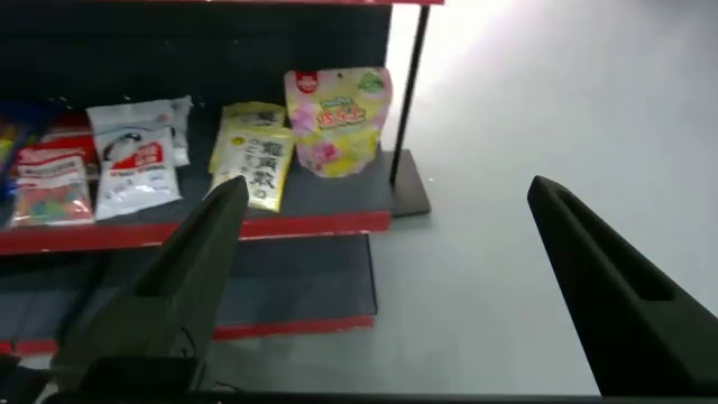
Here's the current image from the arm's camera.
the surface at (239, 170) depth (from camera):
0.67 meters
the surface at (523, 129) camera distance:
1.58 meters
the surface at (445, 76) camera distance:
1.68 meters
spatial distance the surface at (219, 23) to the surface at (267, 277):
0.64 meters
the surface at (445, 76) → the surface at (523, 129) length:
0.42 meters
